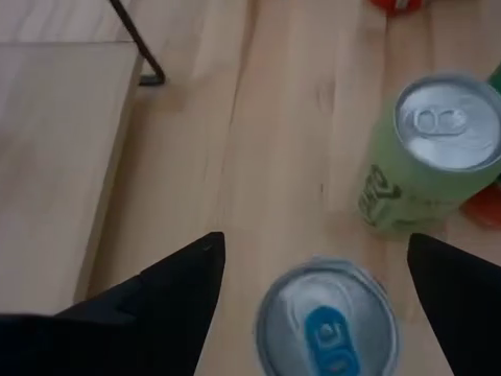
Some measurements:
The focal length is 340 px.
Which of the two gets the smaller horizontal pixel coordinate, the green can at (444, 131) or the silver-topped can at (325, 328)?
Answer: The silver-topped can
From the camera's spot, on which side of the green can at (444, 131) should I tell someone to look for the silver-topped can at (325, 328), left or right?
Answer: Left
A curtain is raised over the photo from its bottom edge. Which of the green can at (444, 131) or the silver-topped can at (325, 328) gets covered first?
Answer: The silver-topped can
